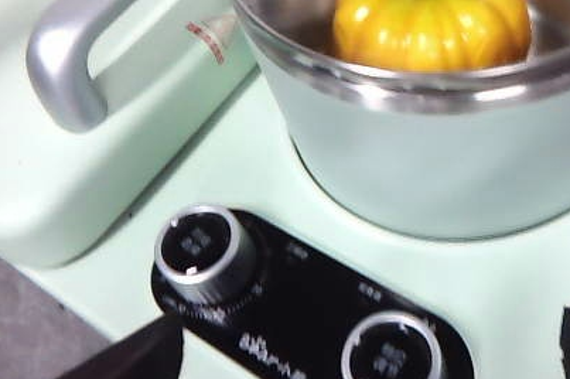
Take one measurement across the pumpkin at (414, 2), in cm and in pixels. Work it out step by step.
Real size ≈ 7.3 cm
Edges: (337, 2), (526, 2)
Size in pixels = 526 − 337 = 189 px
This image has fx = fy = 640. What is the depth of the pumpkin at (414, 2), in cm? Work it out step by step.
Depth = focal length × real size / size in pixels = 640 × 7.3 / 189 = 24.7 cm
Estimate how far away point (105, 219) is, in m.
0.260
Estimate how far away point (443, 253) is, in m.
0.240
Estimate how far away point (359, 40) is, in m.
0.244
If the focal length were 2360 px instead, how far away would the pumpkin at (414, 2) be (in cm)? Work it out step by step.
Depth = focal length × real size / size in pixels = 2360 × 7.3 / 189 = 91.2 cm
